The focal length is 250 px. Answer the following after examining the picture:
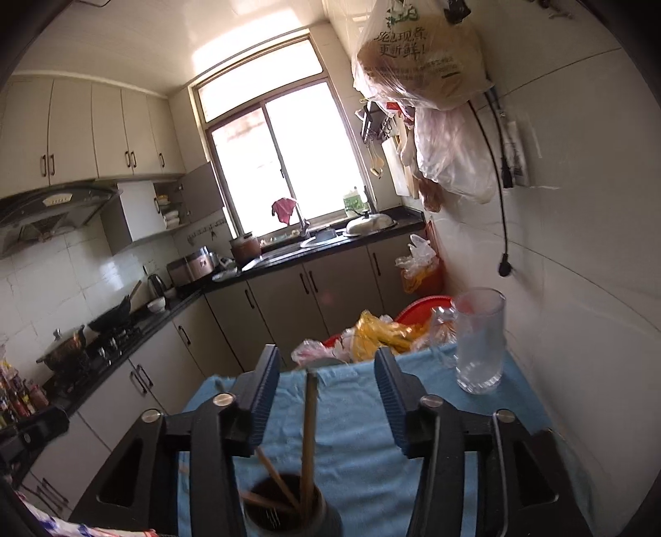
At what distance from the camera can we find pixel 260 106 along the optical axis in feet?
5.491

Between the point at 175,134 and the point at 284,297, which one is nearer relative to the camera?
the point at 284,297

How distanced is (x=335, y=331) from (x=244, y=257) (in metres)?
0.866

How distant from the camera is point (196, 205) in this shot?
191.7 cm

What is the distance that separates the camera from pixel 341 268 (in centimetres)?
141.3

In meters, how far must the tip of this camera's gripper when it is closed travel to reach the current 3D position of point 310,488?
0.169

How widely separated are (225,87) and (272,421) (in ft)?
8.152

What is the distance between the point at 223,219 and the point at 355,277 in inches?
49.34

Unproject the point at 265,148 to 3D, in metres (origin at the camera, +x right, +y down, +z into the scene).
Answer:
(-0.502, -1.129, 1.824)

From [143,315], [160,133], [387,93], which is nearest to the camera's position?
[387,93]

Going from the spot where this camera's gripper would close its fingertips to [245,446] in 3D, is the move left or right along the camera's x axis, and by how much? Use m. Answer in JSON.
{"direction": "left", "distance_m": 0.026}

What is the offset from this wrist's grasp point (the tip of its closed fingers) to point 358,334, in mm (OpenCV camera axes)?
(104, 121, 680)

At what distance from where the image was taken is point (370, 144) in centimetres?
154.0

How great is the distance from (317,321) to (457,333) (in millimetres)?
1249

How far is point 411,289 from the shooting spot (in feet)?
3.778

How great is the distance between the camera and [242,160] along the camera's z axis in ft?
6.163

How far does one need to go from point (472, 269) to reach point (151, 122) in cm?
238.4

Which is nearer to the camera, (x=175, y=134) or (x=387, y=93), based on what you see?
(x=387, y=93)

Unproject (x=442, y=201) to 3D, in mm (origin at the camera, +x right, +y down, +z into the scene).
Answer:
(442, -319, 859)

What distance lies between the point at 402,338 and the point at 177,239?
2.141 metres

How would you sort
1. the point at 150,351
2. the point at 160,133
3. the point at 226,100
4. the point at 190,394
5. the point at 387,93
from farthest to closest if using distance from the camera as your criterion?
the point at 226,100
the point at 160,133
the point at 190,394
the point at 150,351
the point at 387,93

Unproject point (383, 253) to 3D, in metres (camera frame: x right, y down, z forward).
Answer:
(0.312, -0.173, 1.351)

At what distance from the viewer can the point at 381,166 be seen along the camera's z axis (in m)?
1.582

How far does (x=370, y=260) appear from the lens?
137.6 cm

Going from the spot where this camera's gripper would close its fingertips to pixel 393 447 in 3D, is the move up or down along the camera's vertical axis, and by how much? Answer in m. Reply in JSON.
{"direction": "down", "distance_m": 0.196}

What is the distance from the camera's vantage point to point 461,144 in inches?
17.23
